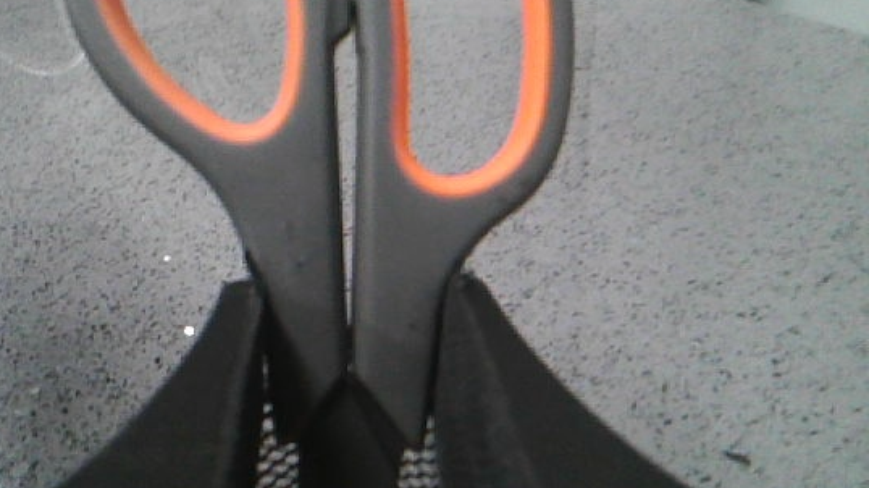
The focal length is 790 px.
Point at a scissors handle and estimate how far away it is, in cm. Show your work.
Location: (422, 217)
Edges: (359, 106), (567, 97)
Apparent size = √((567 - 359)² + (106 - 97)²) = 208 px
Real size ≈ 3.5 cm
Distance = focal length · real size / apparent size = 790 · 3.5 / 208 = 13.3 cm
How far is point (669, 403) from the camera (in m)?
0.249
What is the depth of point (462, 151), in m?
0.381
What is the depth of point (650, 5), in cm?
49.6
